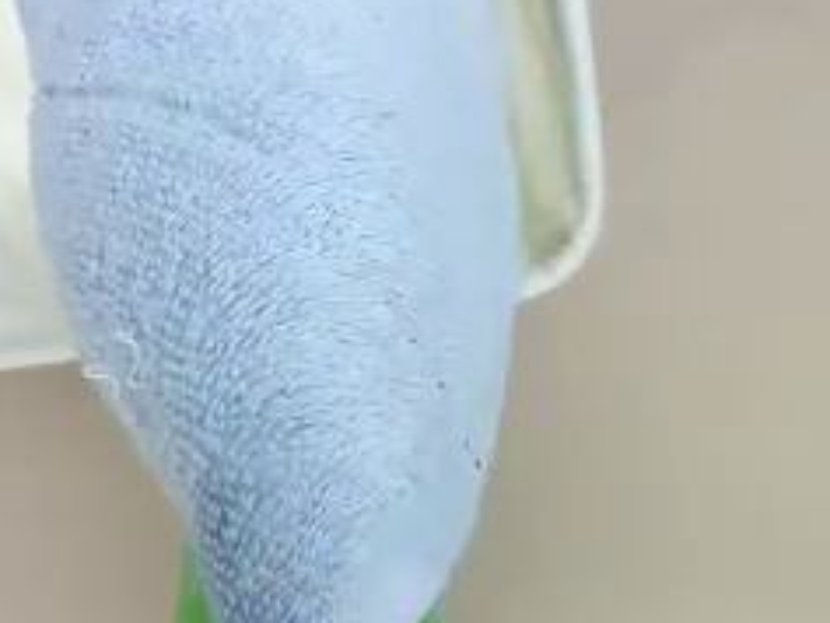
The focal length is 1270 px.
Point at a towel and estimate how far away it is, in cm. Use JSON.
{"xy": [271, 243], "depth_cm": 13.8}
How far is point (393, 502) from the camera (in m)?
0.133
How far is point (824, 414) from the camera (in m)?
0.510
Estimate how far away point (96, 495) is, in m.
0.530
